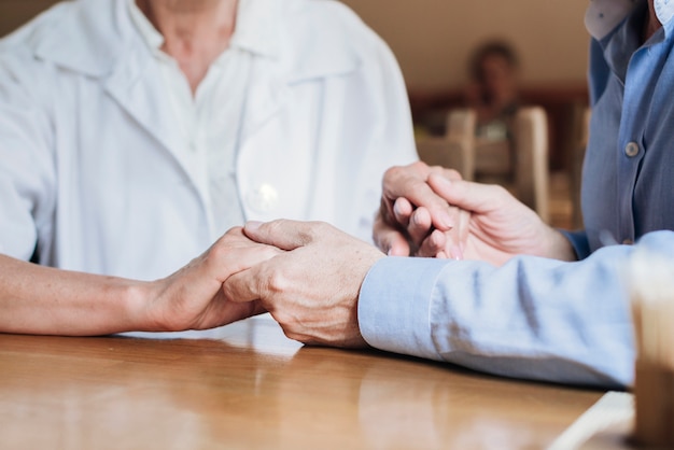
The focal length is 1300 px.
How wide is the blue shirt cuff @ 399,306, so I know how far to open the claw?
A: 0.09 metres
B: 0.06 metres
C: 0.04 metres
D: 0.15 metres
A
